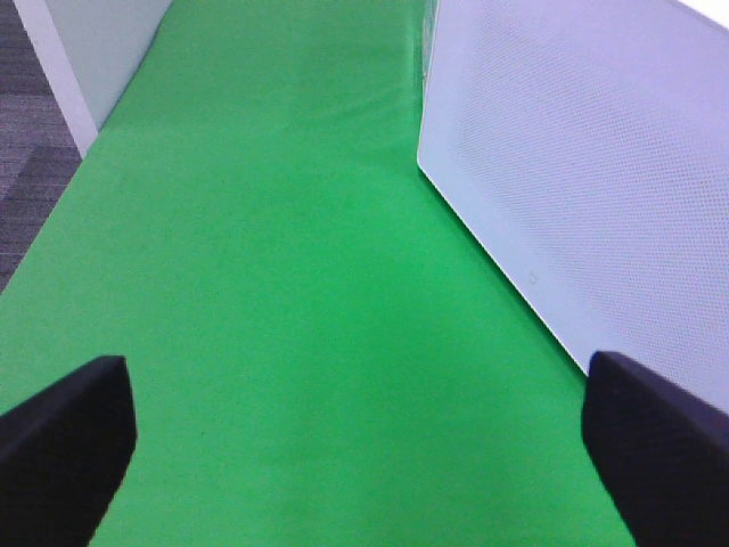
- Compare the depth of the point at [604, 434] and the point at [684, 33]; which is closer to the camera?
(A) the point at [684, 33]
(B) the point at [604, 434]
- B
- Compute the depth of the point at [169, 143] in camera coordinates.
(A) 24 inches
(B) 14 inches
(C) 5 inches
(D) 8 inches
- A
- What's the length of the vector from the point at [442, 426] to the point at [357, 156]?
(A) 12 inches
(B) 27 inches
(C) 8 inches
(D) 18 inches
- A
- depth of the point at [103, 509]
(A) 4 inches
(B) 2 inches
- A
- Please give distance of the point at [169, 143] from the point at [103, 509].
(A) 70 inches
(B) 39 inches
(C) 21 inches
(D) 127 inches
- C
